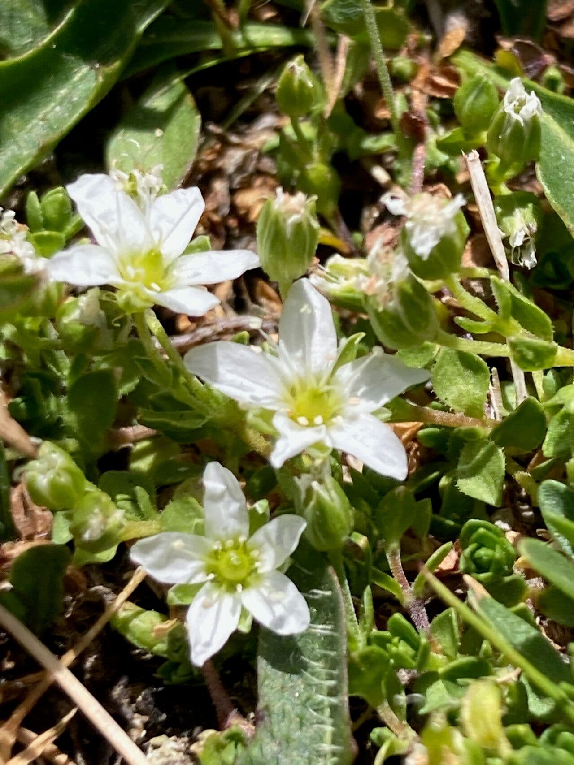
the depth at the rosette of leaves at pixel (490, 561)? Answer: 2.5 inches
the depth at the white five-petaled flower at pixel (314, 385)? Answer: 2.5 inches
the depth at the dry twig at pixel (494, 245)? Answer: 2.9 inches
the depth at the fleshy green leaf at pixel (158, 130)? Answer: 3.1 inches
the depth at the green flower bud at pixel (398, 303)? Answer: 2.4 inches
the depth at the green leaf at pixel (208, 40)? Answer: 3.3 inches
